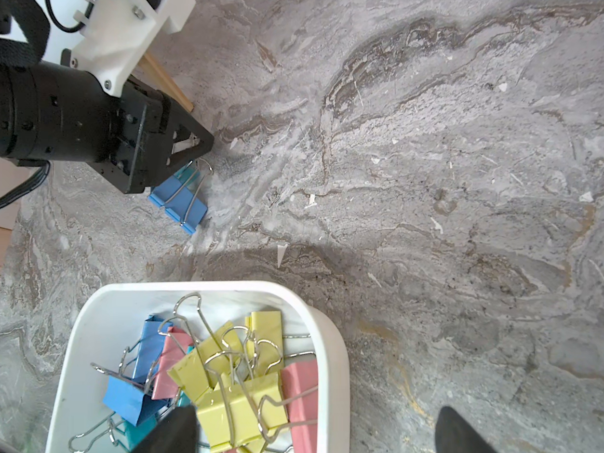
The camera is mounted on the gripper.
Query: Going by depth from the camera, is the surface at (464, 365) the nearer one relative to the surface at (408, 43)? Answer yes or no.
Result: yes
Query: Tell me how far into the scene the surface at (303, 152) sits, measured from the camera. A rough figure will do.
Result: 292 millimetres
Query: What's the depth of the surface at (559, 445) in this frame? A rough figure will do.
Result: 155 millimetres
